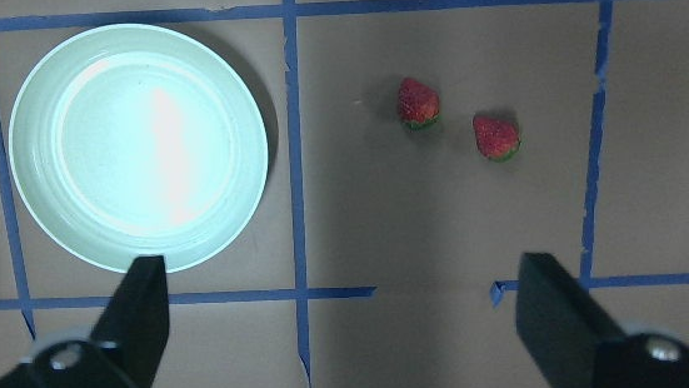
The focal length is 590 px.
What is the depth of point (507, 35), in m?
0.445
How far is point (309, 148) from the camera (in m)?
0.467
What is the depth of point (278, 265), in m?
0.490
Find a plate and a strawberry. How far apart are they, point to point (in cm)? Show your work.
Plate: at (136, 139), depth ~ 46.0 cm
Strawberry: at (418, 100), depth ~ 43.1 cm
Difference across the image ~ 21.7 cm
Depth difference = 46.0 - 43.1 = 2.9 cm
Straight-line distance = sqrt(difference across the image**2 + depth difference**2) = sqrt(21.7**2 + 2.9**2) = 21.9 cm
